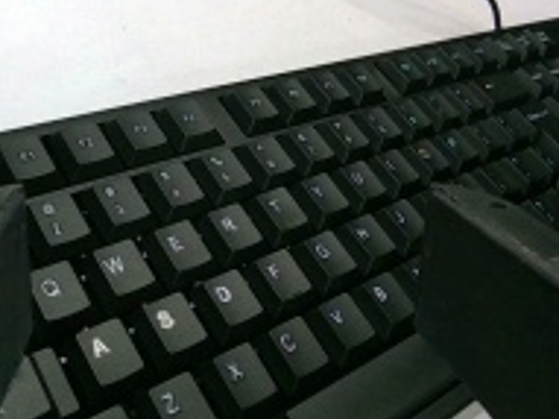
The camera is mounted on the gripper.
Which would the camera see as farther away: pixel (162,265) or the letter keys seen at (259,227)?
The letter keys seen at (259,227)
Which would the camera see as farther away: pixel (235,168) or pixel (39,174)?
Pixel (235,168)
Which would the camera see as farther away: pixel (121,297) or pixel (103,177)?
Pixel (103,177)
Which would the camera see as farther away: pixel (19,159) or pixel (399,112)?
Pixel (399,112)
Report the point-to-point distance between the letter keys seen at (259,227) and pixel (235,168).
0.020 m
